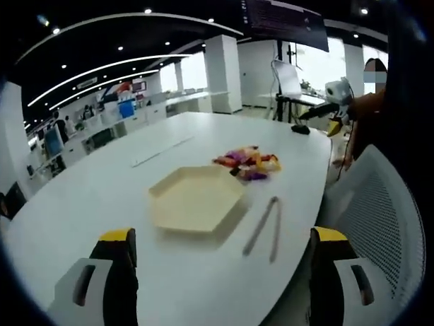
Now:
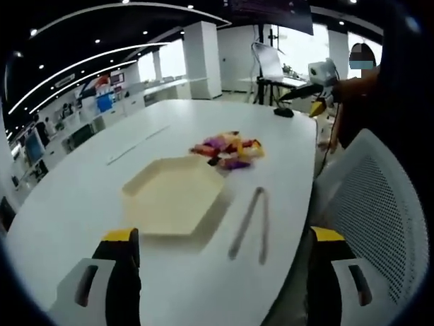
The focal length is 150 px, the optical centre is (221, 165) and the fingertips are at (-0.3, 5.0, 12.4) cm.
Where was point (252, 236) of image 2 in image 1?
[265, 238]
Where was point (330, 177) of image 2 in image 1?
[339, 190]
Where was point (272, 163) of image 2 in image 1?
[288, 176]
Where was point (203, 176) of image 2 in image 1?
[224, 184]
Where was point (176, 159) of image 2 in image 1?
[200, 168]
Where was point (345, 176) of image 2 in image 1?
[352, 189]
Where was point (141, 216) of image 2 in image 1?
[164, 216]
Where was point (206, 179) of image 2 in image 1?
[227, 187]
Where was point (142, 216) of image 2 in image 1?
[165, 216]
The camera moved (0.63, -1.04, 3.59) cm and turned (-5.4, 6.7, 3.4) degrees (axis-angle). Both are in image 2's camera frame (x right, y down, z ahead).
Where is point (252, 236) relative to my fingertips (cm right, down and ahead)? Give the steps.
Match in image 1: (265, 238)
Lens distortion: too large to triangulate
Depth ~ 21.2 cm
Right of the camera ~ 4.7 cm
Down from the camera ~ 11.0 cm
Offset = (right, down, depth) - fingertips = (4.7, 11.0, 21.2) - (-0.3, 5.0, 12.4) = (5.0, 6.0, 8.8) cm
Is that point where the fingertips would close? no
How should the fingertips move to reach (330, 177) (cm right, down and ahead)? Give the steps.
Match in image 1: (339, 190)
Lens distortion: too large to triangulate
Depth ~ 25.6 cm
Right of the camera ~ 23.0 cm
Down from the camera ~ 2.4 cm
Offset = (right, down, depth) - fingertips = (23.0, 2.4, 25.6) - (-0.3, 5.0, 12.4) = (23.3, -2.6, 13.2) cm
Is that point where the fingertips would close? no
